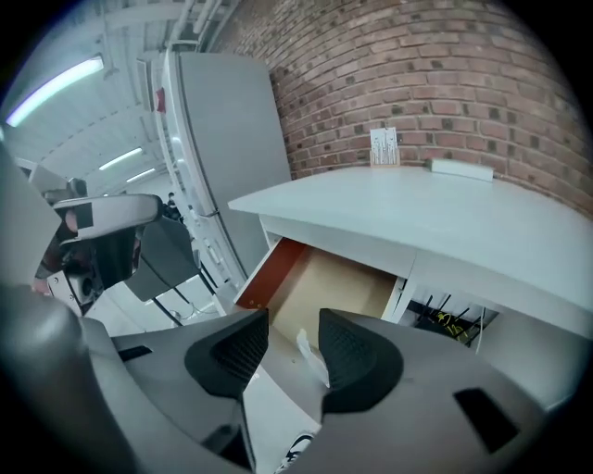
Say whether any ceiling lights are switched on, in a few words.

Yes, they are lit.

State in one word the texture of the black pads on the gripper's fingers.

Ridged

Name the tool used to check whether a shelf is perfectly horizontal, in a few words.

A spirit level

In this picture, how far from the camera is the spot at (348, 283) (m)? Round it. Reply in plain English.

Looks like 0.30 m.

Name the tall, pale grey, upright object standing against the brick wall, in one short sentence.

It looks like a refrigerator.

